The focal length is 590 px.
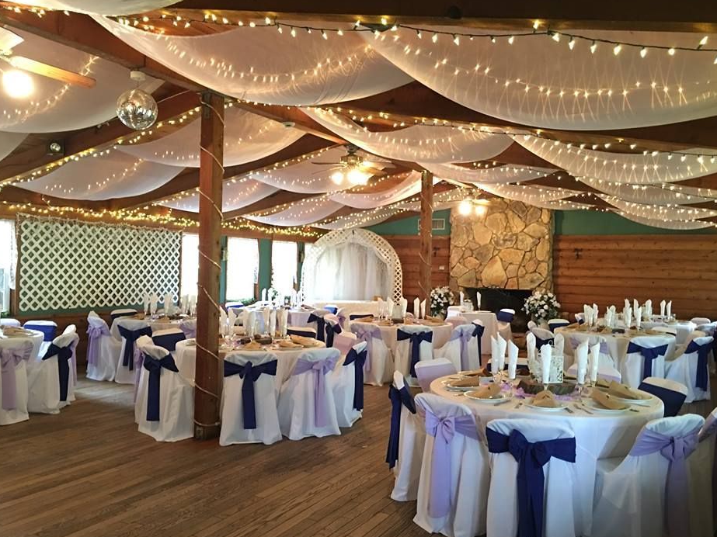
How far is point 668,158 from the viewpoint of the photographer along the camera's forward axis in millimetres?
4426

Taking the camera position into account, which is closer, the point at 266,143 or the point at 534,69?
the point at 534,69

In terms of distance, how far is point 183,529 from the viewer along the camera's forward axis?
3.10 m

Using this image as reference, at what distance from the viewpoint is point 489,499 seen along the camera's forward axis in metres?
2.86

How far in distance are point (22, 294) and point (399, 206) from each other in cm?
634

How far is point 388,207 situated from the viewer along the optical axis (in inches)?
444

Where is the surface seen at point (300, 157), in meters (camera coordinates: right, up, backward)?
(-0.67, 1.28, -6.80)

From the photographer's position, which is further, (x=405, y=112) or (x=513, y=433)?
(x=405, y=112)

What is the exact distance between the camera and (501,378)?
12.4 ft

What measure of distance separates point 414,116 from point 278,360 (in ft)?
7.20

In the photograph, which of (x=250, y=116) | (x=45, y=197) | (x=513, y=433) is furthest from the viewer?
(x=45, y=197)

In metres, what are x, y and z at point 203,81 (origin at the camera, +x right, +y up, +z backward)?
(-0.91, 1.10, -3.44)

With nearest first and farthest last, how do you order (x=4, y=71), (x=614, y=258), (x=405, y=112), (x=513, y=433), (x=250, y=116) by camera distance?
(x=513, y=433) → (x=4, y=71) → (x=405, y=112) → (x=250, y=116) → (x=614, y=258)

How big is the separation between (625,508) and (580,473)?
244 millimetres

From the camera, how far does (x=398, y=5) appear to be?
7.38ft

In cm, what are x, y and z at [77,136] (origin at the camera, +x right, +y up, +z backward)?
(-286, 134, -599)

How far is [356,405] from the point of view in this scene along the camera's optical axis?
5.26 metres

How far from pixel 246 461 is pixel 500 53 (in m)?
3.15

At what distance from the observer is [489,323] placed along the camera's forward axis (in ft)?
31.9

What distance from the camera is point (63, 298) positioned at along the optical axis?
7.95m

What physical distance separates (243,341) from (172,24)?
8.67ft

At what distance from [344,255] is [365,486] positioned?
32.4 ft

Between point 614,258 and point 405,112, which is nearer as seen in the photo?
point 405,112
